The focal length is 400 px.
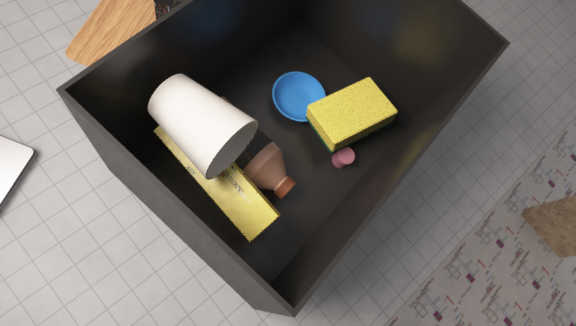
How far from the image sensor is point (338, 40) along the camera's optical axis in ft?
2.041

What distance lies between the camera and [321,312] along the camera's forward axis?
52.3 cm

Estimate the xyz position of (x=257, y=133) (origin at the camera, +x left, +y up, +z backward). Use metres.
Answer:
(0.039, 0.038, -0.511)

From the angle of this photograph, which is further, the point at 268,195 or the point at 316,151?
the point at 316,151

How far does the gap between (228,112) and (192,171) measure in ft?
0.328

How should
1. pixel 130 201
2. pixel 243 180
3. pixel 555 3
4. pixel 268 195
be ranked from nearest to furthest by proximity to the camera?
pixel 243 180 < pixel 130 201 < pixel 268 195 < pixel 555 3

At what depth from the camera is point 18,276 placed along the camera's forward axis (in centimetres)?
46.0

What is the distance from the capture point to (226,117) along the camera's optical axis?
0.393 metres

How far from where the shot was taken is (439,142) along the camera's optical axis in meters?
0.649

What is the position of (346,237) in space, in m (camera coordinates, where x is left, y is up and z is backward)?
(-0.051, -0.065, -0.345)

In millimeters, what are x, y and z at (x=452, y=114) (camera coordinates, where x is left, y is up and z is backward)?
(-164, 48, -395)

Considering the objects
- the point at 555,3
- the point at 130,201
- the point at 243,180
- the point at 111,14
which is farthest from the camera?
the point at 555,3

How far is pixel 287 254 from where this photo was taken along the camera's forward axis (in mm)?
533

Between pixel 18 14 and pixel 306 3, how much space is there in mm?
413

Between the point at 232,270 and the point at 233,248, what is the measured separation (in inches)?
6.27

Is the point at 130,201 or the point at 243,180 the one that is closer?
the point at 243,180

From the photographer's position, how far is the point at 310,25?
642 mm

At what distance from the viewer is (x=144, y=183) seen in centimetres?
35.1

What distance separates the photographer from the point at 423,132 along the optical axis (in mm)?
438

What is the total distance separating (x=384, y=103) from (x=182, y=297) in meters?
0.374

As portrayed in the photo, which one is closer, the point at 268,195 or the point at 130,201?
the point at 130,201

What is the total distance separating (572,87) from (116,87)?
805 millimetres

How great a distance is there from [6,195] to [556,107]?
882 millimetres
